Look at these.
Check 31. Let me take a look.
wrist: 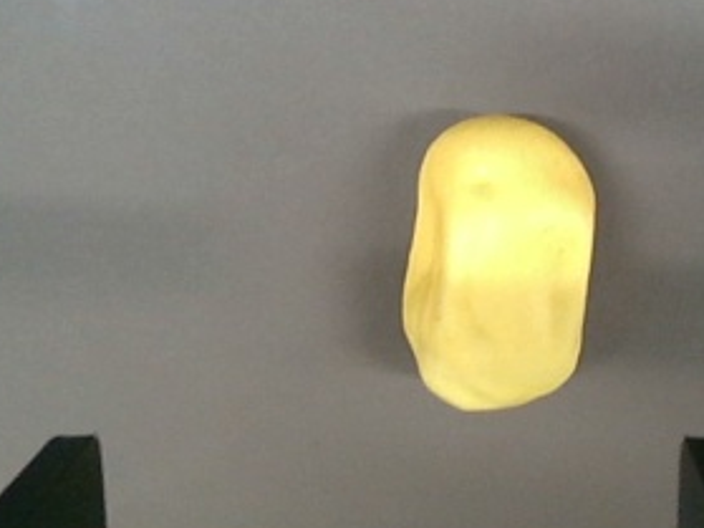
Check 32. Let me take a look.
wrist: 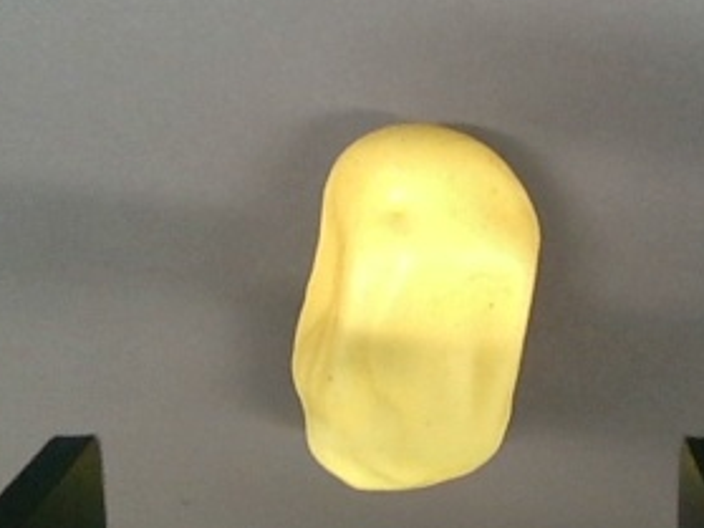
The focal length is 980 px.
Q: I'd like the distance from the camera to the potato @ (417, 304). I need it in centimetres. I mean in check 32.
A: ~22.7 centimetres.
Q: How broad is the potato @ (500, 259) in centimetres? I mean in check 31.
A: ~5.7 centimetres.
